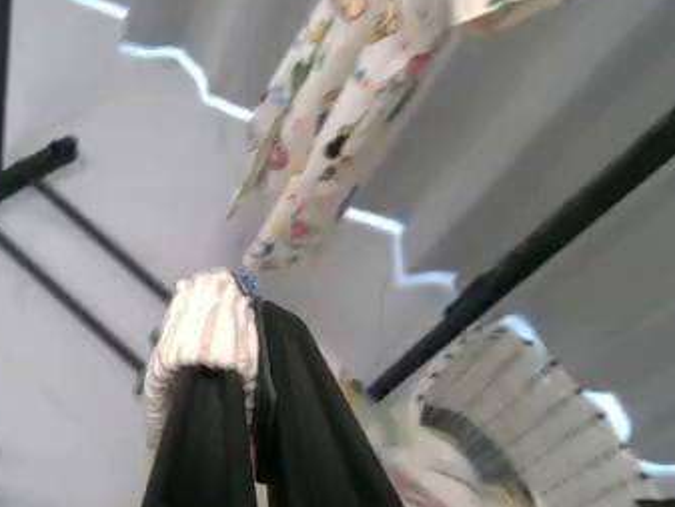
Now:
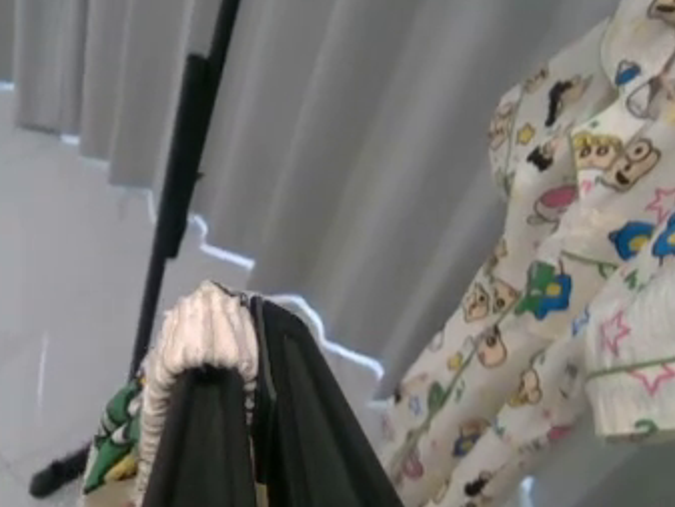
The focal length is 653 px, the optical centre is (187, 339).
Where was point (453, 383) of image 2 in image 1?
[315, 53]
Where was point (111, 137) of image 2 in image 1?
out of view
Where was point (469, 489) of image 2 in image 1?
[329, 151]
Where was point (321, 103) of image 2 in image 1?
out of view
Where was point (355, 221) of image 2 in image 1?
out of view
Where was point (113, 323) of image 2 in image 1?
out of view
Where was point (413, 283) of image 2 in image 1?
[294, 20]
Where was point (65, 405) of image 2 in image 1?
out of view
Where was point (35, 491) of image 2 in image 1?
out of view
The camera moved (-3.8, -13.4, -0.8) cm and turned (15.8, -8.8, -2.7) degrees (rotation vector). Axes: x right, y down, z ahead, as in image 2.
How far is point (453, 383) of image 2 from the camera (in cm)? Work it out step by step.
Same point in image 1: (315, 53)
Lens distortion: small
Without the rotation = (315, 53) rotated by (-15.8, 8.8, 2.7) degrees = (418, 250)
Disparity in y = 250 - 383 = -133 px
Pixels from centre = 250 - 339 = -89 px
Depth = (focal length * move down - pixels from centre * move ahead) / disparity = (653 * (-13.4) - (-89) * (-0.8)) / (-133) = (-8750.2 - 71.2) / (-133) = -8821.4 / (-133) = 66.3 cm
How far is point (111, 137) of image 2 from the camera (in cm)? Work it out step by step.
Same point in image 1: out of view, so can't triangulate
Estimated depth ≈ 182.4 cm
